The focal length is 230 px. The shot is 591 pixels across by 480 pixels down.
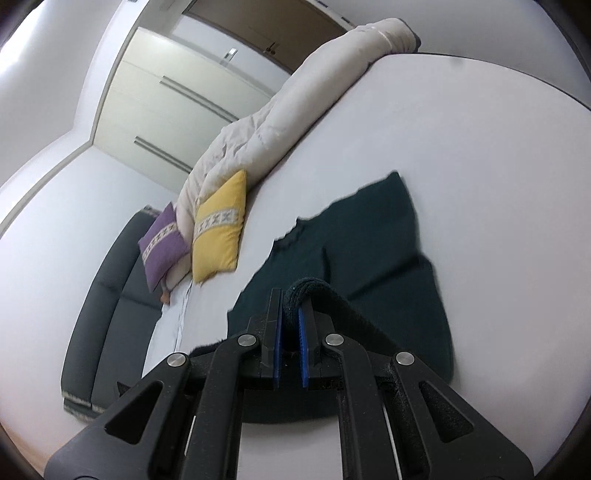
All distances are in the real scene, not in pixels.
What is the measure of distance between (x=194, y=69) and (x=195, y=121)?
1.949ft

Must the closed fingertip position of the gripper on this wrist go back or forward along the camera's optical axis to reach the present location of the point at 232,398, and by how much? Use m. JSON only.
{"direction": "back", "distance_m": 0.077}

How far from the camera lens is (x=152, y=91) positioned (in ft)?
5.619

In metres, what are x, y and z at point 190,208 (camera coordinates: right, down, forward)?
(-0.616, -0.223, 1.295)

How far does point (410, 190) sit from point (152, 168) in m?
2.883

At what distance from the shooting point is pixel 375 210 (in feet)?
1.125

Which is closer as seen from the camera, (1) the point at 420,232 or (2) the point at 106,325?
(1) the point at 420,232

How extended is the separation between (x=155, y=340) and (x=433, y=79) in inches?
74.18

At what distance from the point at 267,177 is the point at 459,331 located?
0.914m

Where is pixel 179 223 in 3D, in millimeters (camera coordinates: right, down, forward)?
(-680, -135, 1284)

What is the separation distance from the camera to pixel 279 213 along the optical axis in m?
0.676

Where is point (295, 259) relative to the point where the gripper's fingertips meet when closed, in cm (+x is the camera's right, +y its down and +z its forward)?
(0.9, -0.8, 34.7)

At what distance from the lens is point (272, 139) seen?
2.516ft

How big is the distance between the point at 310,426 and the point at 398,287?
0.753 ft

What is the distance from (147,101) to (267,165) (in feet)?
7.090

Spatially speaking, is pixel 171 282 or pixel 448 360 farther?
pixel 171 282

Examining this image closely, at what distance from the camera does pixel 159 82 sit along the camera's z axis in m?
1.657

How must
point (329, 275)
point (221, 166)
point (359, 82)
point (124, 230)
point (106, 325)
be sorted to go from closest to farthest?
1. point (329, 275)
2. point (359, 82)
3. point (221, 166)
4. point (106, 325)
5. point (124, 230)

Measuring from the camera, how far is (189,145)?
219.1cm

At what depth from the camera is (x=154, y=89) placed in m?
1.704

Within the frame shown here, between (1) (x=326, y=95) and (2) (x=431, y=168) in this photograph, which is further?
(1) (x=326, y=95)

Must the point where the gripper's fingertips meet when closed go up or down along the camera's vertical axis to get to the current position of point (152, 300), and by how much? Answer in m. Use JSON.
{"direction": "down", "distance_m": 0.405}

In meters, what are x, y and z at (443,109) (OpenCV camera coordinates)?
(0.287, -0.255, 0.298)

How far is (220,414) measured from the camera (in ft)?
0.151

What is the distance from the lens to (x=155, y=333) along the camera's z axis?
1344 mm

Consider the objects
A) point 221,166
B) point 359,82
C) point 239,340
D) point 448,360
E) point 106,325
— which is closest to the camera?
point 239,340

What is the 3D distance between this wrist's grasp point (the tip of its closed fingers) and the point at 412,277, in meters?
0.187
